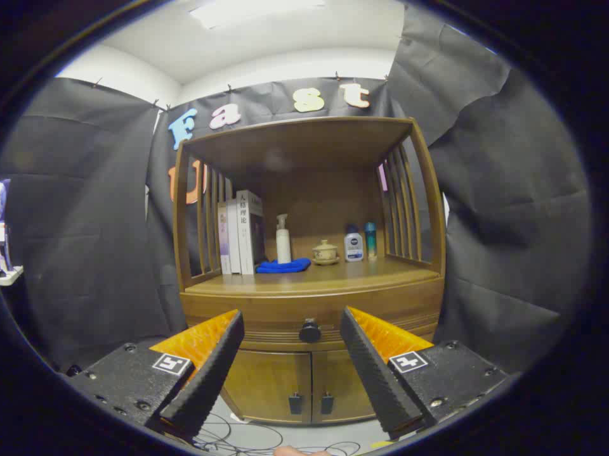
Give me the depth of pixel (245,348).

Its depth is about 32.6 cm.

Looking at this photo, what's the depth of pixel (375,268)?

I'd say 49.7 cm.

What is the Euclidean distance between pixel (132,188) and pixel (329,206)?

It comes to 109.7 cm.

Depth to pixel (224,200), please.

It's roughly 58.8 cm from the lens.

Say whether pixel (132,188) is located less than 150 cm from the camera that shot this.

Yes.

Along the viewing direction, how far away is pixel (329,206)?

The camera is 69.5 cm from pixel (329,206).

